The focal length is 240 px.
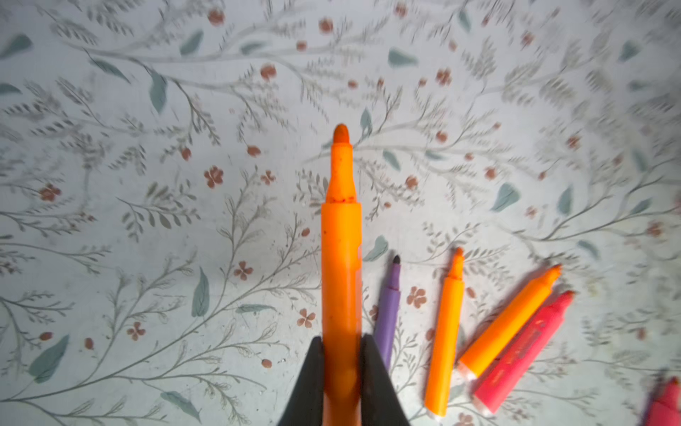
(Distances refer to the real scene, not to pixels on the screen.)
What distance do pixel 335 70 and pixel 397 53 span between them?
6.6 cm

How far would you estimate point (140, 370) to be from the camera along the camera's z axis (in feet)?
0.58

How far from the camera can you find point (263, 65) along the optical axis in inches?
8.94

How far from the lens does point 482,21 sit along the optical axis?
0.26m

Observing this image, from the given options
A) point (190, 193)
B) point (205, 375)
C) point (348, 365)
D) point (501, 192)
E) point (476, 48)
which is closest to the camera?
point (348, 365)

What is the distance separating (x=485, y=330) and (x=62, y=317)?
0.33 m

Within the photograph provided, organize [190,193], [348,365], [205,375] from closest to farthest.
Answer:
1. [348,365]
2. [205,375]
3. [190,193]

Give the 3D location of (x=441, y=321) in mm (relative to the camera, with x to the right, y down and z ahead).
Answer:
(80, 81, 191)

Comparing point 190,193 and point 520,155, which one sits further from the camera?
point 520,155

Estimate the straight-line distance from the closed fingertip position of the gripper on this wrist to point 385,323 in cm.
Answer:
10.1

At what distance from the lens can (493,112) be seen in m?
0.24

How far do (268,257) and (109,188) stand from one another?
14.2cm

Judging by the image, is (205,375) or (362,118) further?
(362,118)

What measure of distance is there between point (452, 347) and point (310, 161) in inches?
7.17

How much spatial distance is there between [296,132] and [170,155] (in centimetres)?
11.0

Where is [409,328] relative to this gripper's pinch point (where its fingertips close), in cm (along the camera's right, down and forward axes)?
(5.7, 3.7, 10.2)

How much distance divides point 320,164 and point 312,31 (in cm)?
13.0

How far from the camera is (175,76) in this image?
0.22 m

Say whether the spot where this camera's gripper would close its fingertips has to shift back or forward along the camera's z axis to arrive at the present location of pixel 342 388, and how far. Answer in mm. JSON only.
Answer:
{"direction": "back", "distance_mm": 25}

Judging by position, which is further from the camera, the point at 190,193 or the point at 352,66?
the point at 352,66

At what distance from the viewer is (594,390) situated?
0.654 feet

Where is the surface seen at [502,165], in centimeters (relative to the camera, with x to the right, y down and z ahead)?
(15.4, -4.2, 22.8)

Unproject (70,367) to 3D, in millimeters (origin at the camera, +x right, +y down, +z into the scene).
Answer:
(-198, 106, 174)

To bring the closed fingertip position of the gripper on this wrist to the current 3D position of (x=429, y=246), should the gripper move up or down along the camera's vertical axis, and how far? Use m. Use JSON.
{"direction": "up", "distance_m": 0.023}

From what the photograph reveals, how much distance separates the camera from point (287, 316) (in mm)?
191

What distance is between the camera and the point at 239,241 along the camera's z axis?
0.20m

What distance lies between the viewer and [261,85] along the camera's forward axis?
8.79 inches
